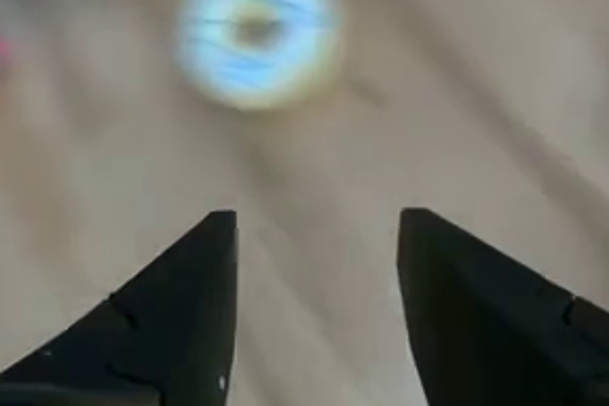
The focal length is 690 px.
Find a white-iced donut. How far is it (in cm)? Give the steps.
Pixel: (259, 28)
Endpoints: (178, 35), (341, 35)
Size in the image = 341 - 178 = 163 px
Real size ~ 8.5 cm
Distance = focal length * real size / size in the image = 690 * 8.5 / 163 = 36.0 cm
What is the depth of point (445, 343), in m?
0.086
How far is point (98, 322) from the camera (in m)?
0.069
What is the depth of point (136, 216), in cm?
38.0
